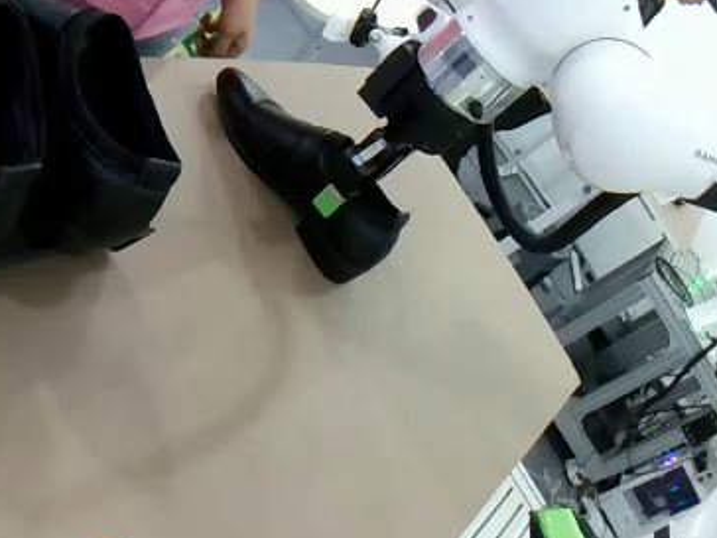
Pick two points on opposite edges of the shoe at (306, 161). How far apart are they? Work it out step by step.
Physical size ≈ 9.4 cm
Edge pixels: (272, 188), (343, 134)
Apparent size = √((343 - 272)² + (188 - 134)²) = 89 px
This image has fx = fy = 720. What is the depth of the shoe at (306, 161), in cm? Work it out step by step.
Depth = focal length × physical size / apparent size = 720 × 9.4 / 89 = 76.0 cm
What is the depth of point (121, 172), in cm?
38.9
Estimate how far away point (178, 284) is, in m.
0.596
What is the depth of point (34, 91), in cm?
36.5
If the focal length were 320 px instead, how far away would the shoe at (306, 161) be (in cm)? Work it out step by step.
Depth = focal length × physical size / apparent size = 320 × 9.4 / 89 = 33.8 cm
